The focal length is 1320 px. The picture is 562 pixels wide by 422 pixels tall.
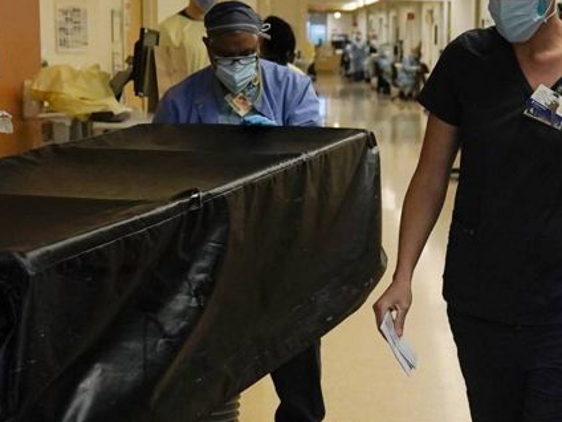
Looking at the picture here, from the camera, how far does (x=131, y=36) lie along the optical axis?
10506mm

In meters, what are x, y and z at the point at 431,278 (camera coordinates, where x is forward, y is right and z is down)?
(7.69, 0.88, 0.39)

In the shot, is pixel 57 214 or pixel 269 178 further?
pixel 269 178

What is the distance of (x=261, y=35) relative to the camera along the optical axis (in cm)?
394

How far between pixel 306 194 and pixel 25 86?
13.1 feet

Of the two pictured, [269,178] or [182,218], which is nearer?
[182,218]

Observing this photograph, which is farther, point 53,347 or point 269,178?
point 269,178

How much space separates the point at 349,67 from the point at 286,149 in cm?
3880

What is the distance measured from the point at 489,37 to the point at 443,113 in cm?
17

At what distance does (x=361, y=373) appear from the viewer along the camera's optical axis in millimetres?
5521

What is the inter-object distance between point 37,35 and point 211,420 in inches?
164

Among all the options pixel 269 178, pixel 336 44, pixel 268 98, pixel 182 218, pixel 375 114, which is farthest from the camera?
pixel 336 44

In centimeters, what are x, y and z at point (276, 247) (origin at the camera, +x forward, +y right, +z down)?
(280, -1, 8)

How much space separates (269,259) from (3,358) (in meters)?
0.94

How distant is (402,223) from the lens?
2776mm

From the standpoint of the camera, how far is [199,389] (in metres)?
2.35

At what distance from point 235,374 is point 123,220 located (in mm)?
473

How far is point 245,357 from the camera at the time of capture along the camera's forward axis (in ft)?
8.43

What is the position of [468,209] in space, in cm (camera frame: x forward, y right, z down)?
(256, 36, 0)

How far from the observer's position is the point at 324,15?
56.0m

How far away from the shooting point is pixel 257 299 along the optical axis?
8.71ft

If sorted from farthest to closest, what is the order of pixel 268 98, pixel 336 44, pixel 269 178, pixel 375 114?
pixel 336 44 → pixel 375 114 → pixel 268 98 → pixel 269 178

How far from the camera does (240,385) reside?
2.54 m
